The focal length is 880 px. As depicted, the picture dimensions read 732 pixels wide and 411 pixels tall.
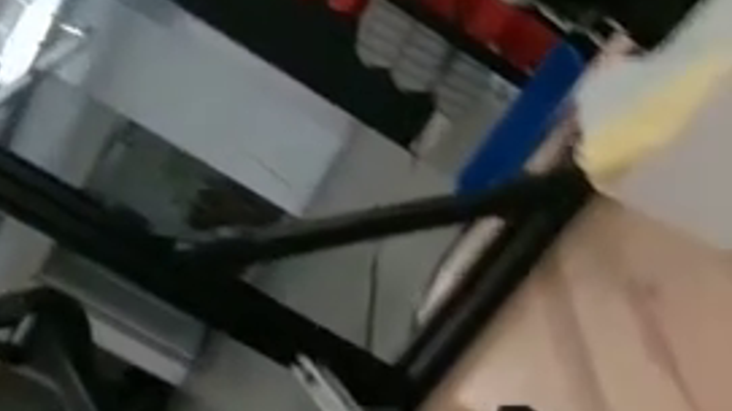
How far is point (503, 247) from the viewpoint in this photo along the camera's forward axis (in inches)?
27.00

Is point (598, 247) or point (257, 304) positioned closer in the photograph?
point (598, 247)

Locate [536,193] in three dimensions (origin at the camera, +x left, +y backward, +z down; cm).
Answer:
(-12.5, -64.9, -0.8)

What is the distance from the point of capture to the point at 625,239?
22.05 inches

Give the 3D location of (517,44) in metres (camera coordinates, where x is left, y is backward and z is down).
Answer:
(-0.439, -2.608, -0.461)

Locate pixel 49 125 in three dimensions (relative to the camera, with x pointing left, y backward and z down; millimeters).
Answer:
(1816, -5078, -449)

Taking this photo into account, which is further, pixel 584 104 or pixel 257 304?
pixel 257 304

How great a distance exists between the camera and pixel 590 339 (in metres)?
0.53

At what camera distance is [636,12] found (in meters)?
0.59

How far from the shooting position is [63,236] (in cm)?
66.4

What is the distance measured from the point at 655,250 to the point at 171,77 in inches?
189.79

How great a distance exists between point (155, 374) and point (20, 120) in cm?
177.7

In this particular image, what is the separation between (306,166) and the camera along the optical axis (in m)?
5.21

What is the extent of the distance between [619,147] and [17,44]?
5083 millimetres

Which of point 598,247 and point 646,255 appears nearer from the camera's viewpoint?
point 646,255

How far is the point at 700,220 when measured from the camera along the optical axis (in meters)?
0.42

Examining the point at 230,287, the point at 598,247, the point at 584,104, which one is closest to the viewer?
the point at 584,104

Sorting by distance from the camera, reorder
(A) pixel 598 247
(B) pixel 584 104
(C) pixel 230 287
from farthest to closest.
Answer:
(C) pixel 230 287 → (A) pixel 598 247 → (B) pixel 584 104

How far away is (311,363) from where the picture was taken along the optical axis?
696 mm

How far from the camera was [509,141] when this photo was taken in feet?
8.16

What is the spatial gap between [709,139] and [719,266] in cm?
9.0

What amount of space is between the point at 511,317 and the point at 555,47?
2012 mm

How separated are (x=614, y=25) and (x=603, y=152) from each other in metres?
0.21
